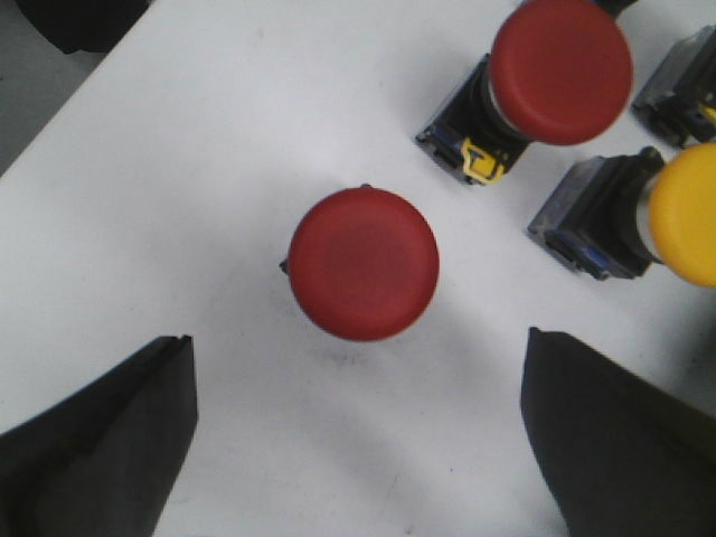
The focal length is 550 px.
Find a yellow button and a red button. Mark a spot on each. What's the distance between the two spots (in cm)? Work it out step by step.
Yellow button: at (682, 214), depth ≈ 14.4 cm
Red button: at (364, 263), depth ≈ 13.5 cm
Gap across the image ≈ 8.4 cm
Depth gap = 14.4 - 13.5 = 0.9 cm
Distance = √(gap across the image² + depth gap²) = √(8.4² + 0.9²) = 8.4 cm
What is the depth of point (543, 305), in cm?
21.9
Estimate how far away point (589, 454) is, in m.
0.090
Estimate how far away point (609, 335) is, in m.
0.223
